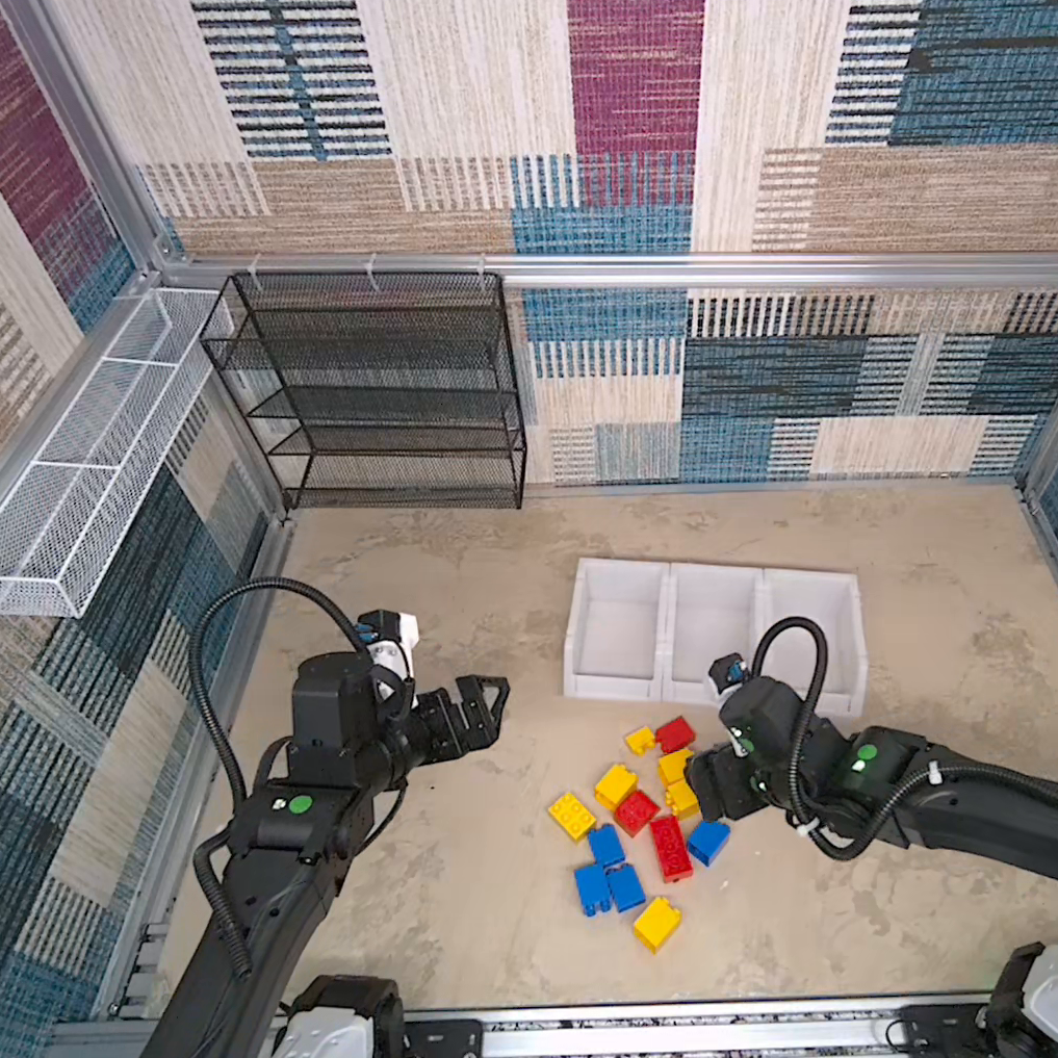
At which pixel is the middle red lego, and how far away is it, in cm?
(634, 813), 89.1 cm
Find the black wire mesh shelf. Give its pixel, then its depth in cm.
(352, 390), 111.3 cm
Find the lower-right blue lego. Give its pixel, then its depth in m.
(623, 883), 0.850 m
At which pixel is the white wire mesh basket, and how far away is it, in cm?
(50, 550), 71.2 cm
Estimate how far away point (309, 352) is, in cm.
106.4
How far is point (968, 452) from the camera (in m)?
1.235
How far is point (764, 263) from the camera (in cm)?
96.6
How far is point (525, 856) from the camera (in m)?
0.885
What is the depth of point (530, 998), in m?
0.784
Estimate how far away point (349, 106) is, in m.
0.821
